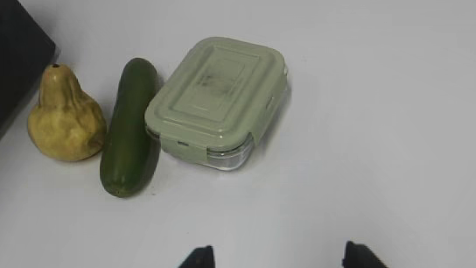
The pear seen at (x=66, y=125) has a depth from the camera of 39 cm.
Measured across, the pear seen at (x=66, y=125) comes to 6 cm.
